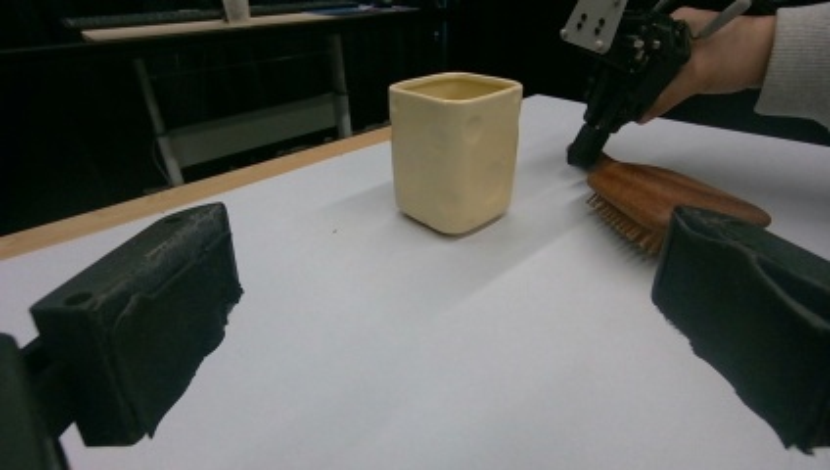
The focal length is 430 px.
Q1. What would you say the width of the cup at column 453, row 110 is? Round it.
A1. 10cm

Q2. How long does the cup at column 453, row 110 measure from end to end? Round it.
A2. 14cm

Q3. From the cup at column 453, row 110, how far is the brush at column 641, row 190? Round it.
A3. 16cm

Q4. Tell me how far into the scene the brush at column 641, row 190 sits, measured from the camera. Round it.
A4. 32cm

